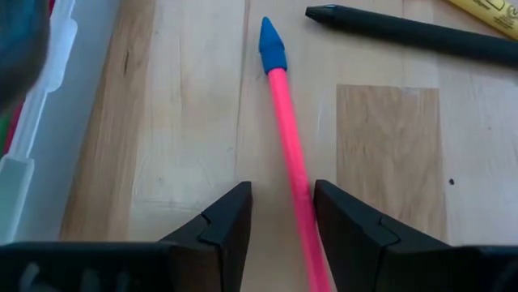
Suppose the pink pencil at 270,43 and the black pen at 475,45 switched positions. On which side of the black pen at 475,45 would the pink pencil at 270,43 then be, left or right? Right
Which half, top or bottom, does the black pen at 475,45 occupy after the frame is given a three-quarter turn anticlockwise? Bottom
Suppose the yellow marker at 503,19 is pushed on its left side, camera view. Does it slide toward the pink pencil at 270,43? No
